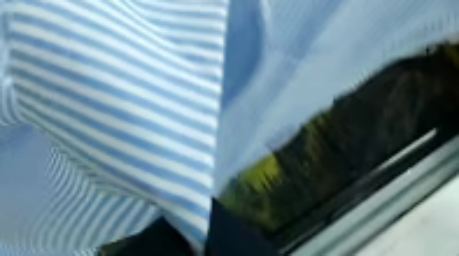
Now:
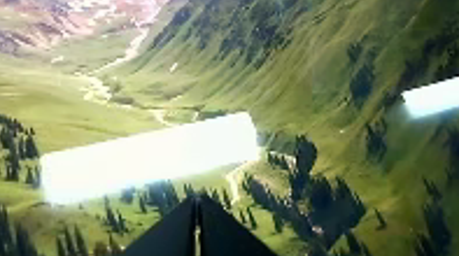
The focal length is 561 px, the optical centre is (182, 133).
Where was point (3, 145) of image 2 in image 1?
out of view
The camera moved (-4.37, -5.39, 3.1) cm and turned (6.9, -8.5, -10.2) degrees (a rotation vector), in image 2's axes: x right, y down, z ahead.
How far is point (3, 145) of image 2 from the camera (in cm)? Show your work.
Match in image 1: out of view, so can't triangulate
Depth by eye ≈ 52.2 cm
